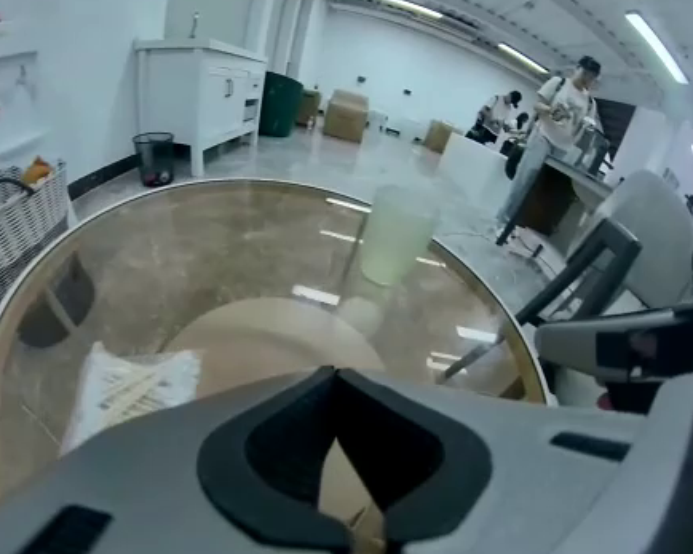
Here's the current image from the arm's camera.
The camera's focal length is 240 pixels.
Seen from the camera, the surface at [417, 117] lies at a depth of 15.9 feet.
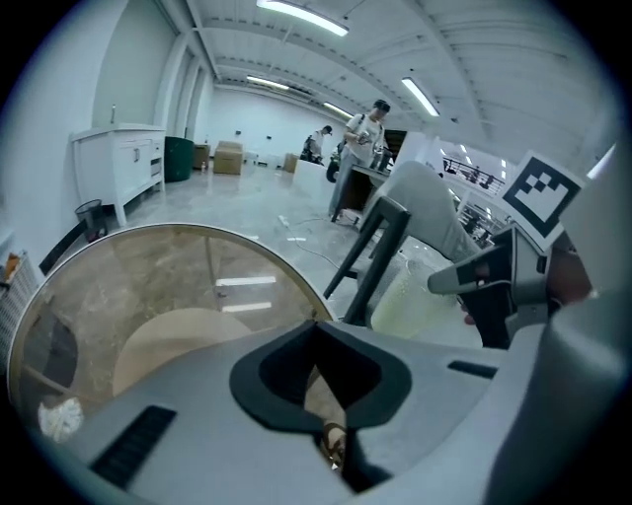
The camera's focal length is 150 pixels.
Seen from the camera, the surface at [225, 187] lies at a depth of 6.3 feet.
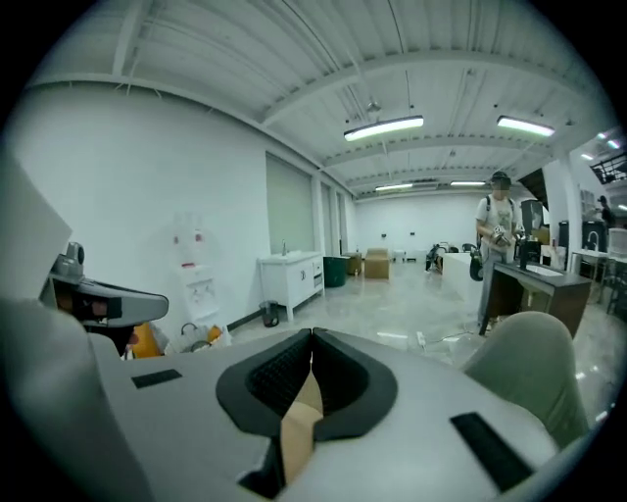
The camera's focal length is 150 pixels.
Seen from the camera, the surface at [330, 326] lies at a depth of 5.3 feet.
